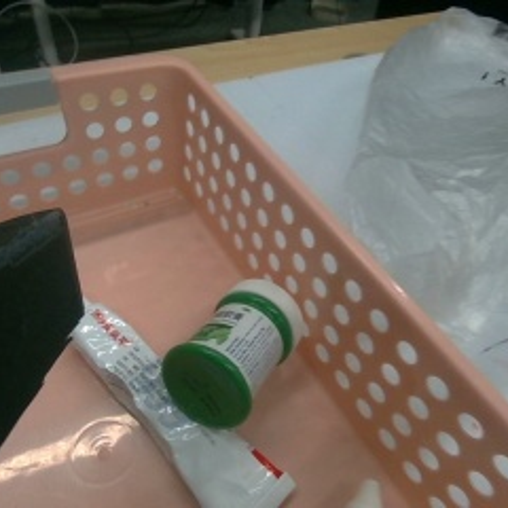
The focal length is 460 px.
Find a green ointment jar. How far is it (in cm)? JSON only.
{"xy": [219, 365], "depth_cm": 16.7}
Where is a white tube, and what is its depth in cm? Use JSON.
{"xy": [231, 477], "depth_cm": 17.9}
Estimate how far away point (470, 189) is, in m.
0.324
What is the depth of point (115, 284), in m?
0.238
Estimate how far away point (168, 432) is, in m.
0.181
